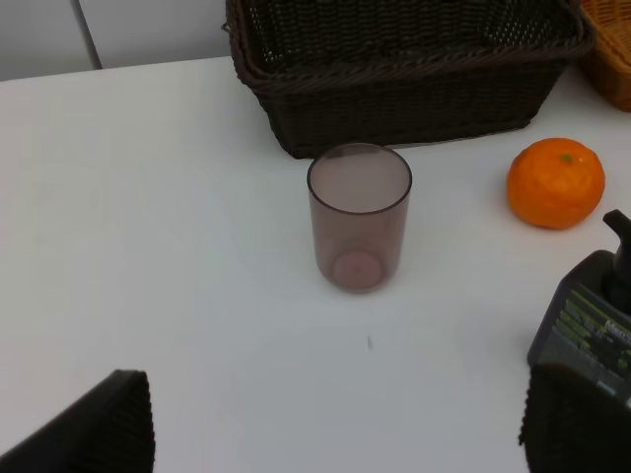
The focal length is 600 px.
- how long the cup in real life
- ~111 mm
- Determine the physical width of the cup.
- ~64 mm
